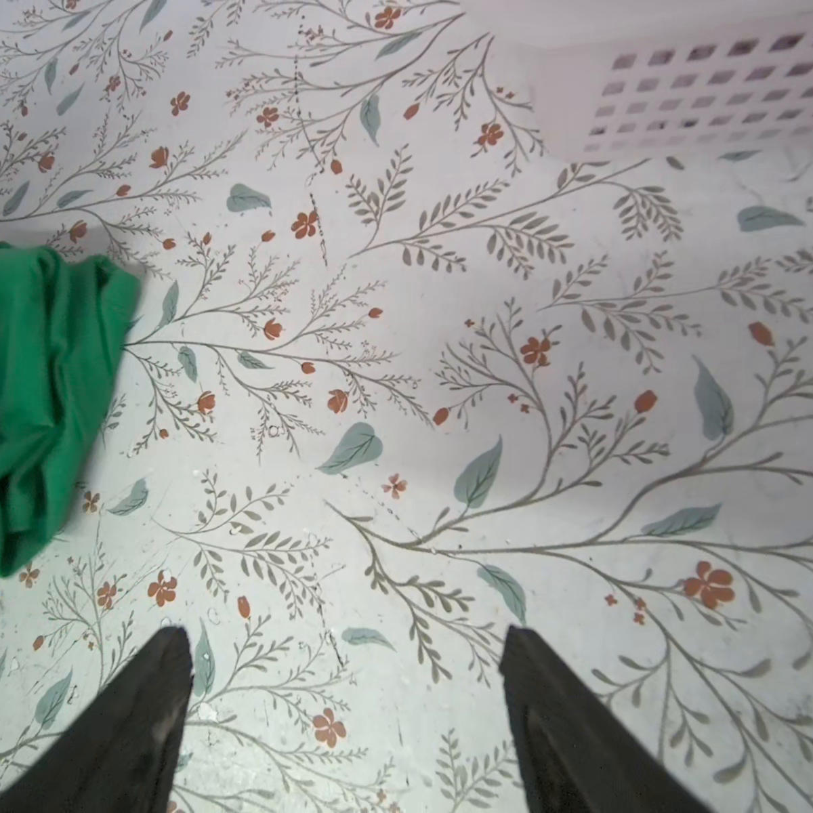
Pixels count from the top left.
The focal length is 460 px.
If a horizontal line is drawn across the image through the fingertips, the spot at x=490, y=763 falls below it.
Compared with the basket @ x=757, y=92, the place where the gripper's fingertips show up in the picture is lower.
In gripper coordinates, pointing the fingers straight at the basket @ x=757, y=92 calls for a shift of 0.14 metres to the right and 0.10 metres up.
